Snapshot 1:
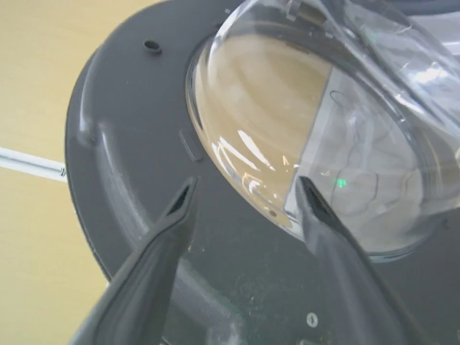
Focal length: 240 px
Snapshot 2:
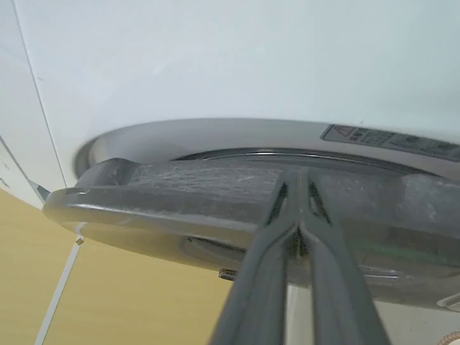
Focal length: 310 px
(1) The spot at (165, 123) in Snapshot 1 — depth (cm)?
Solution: 18.1 centimetres
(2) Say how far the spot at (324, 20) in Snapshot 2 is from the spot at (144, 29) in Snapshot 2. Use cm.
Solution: 6.5 centimetres
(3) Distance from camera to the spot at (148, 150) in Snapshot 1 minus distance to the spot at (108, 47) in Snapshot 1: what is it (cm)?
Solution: -2.6 centimetres
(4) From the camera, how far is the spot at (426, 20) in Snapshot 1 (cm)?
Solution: 31.1 centimetres
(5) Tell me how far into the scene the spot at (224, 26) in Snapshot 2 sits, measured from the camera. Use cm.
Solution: 10.4 centimetres
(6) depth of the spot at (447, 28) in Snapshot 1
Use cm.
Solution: 30.9 centimetres
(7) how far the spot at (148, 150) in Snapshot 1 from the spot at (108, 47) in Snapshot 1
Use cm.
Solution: 9.9 centimetres
